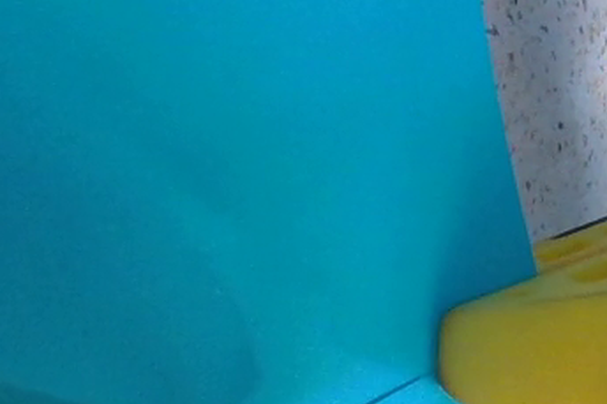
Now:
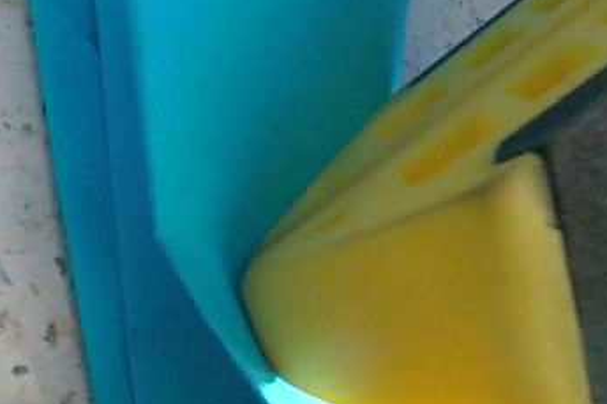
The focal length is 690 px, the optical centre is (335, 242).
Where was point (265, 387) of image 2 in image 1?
moved
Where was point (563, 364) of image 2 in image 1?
moved
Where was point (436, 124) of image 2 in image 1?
moved
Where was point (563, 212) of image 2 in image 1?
moved
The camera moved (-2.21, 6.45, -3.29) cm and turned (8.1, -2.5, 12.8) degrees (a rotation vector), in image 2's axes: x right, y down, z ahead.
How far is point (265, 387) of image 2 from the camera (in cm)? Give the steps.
In image 1: it moved, so can't triangulate
Depth ≈ 8.3 cm
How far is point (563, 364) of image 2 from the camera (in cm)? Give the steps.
In image 1: it moved, so can't triangulate
Depth ≈ 5.7 cm
